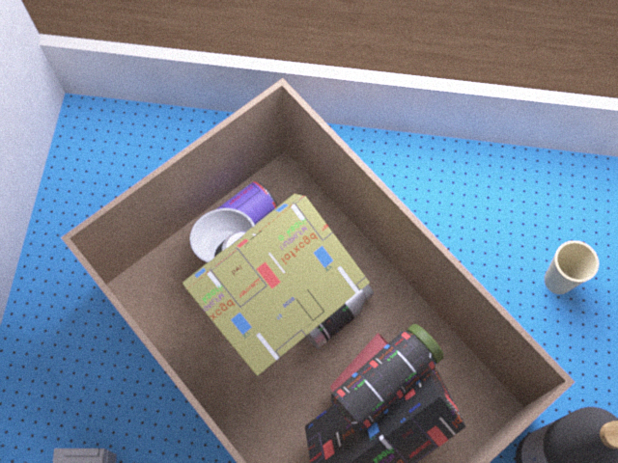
How far off is the jar seen at 387,377 from whoever took this picture (m)? Round it. Reply in plain English.
The depth is 1.1 m.
How far off is the box seen at 276,283 from whoever took this picture (m)? Round it. Reply in plain English.
About 1.1 m from the camera.
Estimate the camera's range to the cup seen at 573,265. Measure in m. Round it. Reply in plain English.
Approximately 1.3 m.
In this picture, how far from the camera is the spot at 508,257 (m)? Round it. Reply in plain English.
1.3 m.
What's the range from the camera to the spot at 238,313 (m)? Round it. Reply in plain English.
Estimated at 1.1 m.
Now find how far the box seen at 276,283 is from the cup seen at 573,265. Measure in m. Round it. Reply in plain English.
0.5 m or so.
